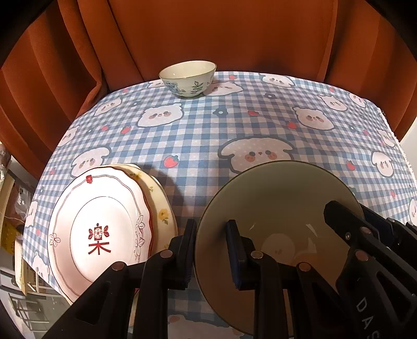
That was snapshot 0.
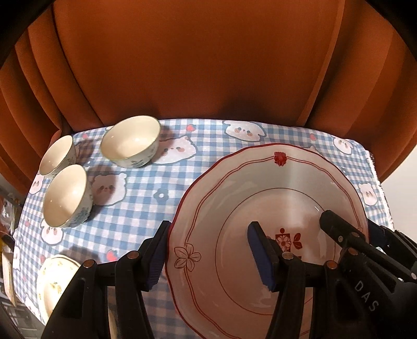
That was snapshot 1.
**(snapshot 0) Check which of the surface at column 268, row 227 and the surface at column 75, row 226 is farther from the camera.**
the surface at column 75, row 226

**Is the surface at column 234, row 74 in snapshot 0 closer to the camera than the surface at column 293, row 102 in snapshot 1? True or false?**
false

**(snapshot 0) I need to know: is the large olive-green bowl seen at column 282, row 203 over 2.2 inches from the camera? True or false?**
true

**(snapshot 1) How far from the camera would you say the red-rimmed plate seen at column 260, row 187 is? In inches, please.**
5.2 inches

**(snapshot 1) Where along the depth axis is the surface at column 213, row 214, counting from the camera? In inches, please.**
4.7 inches

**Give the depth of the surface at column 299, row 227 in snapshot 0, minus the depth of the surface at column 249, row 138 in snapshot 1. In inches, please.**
-9.6 inches

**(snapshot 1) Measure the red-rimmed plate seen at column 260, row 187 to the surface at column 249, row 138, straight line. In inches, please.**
10.5 inches

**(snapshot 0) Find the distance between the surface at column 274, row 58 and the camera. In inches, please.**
13.3 inches

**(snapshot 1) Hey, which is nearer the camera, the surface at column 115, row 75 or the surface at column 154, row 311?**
the surface at column 154, row 311

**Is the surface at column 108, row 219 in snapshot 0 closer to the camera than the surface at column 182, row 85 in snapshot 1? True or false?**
true

